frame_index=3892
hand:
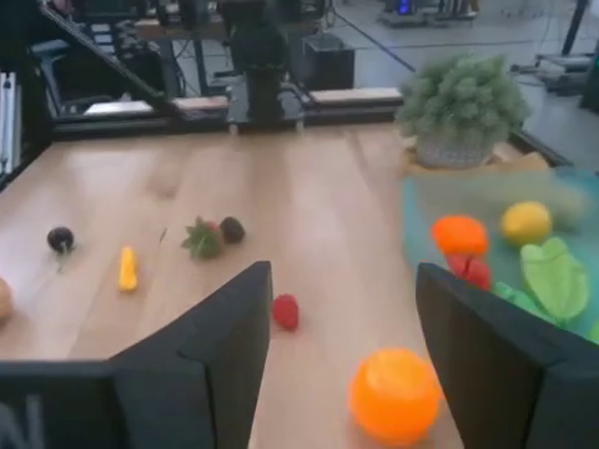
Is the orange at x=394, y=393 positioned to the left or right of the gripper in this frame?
right

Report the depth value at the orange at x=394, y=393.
~0.228 m

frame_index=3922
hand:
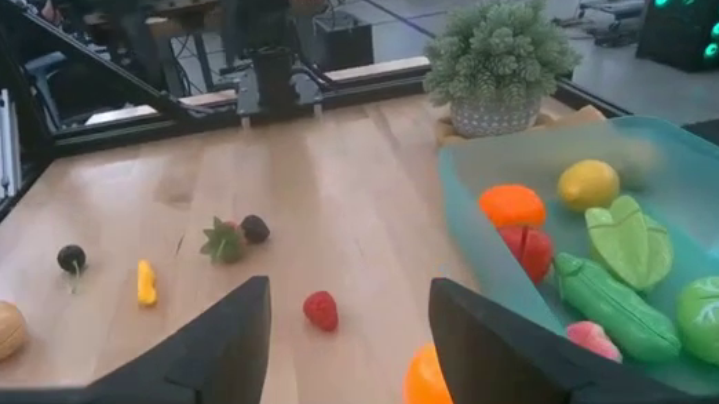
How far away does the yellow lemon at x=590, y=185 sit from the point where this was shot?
~0.358 m

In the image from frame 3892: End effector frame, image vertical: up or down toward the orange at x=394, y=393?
down

